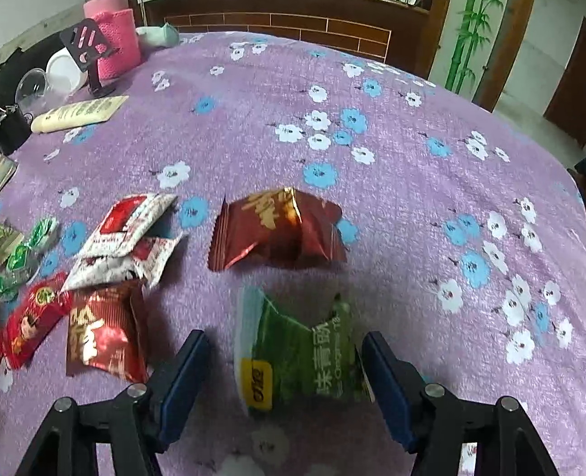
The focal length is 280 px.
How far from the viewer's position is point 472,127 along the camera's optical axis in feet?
0.754

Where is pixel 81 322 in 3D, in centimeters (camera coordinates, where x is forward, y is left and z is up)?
(8.5, 8.6, -3.2)

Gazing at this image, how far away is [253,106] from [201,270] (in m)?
0.158

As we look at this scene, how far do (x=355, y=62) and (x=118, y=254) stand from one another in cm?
31.0

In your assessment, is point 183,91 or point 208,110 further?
point 183,91

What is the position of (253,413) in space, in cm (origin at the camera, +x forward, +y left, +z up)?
(9.8, 1.6, -7.2)

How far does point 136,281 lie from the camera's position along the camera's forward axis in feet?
0.357

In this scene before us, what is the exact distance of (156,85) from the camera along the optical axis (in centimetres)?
25.5

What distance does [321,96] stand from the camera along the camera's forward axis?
231mm

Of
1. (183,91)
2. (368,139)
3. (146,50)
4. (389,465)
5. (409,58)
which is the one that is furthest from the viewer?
(409,58)

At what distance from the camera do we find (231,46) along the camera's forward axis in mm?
290

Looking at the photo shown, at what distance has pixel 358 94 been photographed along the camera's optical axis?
23.4 cm

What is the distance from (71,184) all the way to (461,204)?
0.295 meters

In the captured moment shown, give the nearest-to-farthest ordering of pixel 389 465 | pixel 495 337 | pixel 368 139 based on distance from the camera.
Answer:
pixel 389 465
pixel 495 337
pixel 368 139

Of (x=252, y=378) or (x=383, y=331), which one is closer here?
(x=252, y=378)

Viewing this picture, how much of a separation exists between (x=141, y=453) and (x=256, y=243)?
90mm

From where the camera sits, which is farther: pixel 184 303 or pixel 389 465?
pixel 184 303

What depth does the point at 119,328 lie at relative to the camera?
0.089 metres

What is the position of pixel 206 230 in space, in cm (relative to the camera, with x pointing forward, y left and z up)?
(14.9, 4.8, 0.5)

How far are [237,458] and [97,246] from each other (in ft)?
0.385

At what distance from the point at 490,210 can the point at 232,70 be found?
0.284m

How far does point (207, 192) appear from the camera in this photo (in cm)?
16.5

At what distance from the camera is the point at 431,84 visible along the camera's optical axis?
29.0cm
